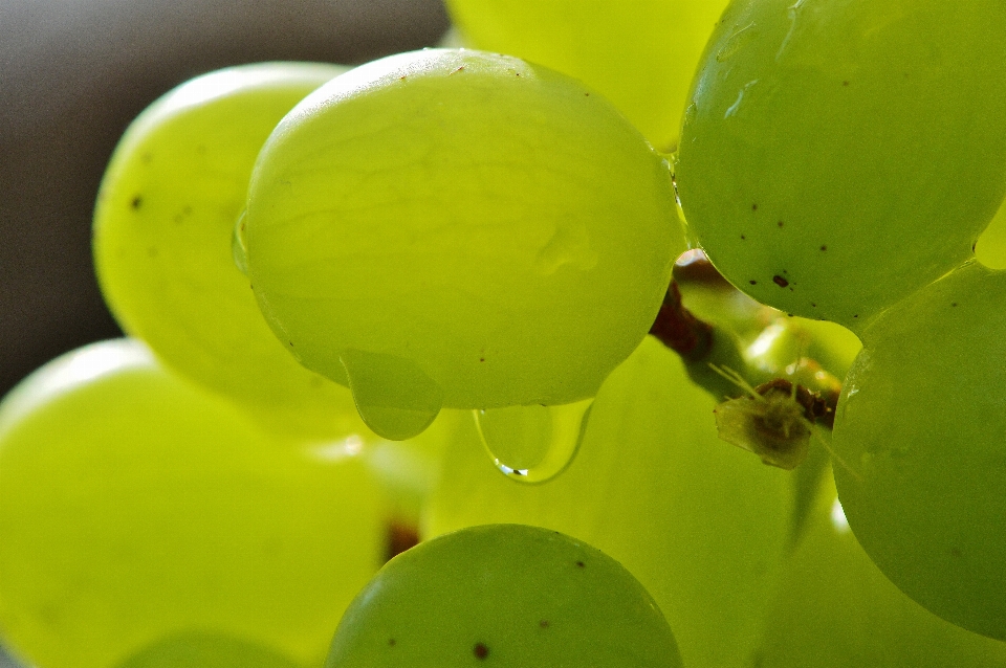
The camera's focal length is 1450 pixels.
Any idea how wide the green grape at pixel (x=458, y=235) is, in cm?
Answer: 1.5 cm
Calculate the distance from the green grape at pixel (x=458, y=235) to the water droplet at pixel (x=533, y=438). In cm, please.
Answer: 1.3 cm
